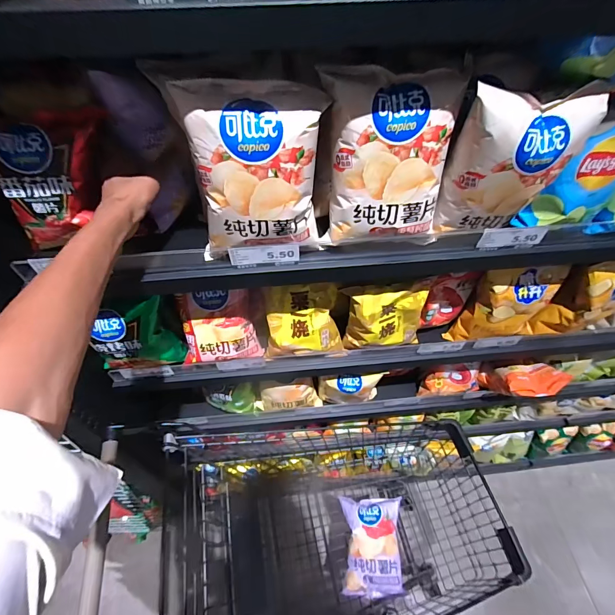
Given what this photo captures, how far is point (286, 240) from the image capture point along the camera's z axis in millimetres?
439

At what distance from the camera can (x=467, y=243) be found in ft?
1.60

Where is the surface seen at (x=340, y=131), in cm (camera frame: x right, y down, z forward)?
(3.5, -18.5, 36.9)

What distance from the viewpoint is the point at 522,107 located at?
345mm

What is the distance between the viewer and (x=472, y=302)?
0.66 meters

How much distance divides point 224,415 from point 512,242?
2.416ft

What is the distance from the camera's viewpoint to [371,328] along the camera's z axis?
602 mm

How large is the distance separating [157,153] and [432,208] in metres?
0.35

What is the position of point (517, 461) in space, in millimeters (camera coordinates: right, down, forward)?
(766, 560, 1281)

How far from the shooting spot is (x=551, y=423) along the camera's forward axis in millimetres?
1142

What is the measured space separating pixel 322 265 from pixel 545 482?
4.883ft

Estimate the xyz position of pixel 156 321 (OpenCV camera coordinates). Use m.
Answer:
(-0.257, 0.025, 0.601)

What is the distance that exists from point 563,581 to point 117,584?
1572 millimetres

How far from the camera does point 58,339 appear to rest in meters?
0.27

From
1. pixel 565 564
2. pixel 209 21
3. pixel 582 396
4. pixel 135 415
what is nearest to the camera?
pixel 209 21

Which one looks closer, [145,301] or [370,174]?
[370,174]

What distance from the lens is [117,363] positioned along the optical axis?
2.065ft

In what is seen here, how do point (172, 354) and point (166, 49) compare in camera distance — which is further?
point (172, 354)

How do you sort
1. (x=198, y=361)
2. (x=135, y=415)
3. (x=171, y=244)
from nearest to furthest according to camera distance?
(x=171, y=244)
(x=198, y=361)
(x=135, y=415)

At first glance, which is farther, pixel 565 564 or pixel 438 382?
pixel 565 564

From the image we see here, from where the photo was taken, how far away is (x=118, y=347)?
0.59 metres

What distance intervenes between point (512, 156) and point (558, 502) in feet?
5.06

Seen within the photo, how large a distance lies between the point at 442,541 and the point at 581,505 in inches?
33.66
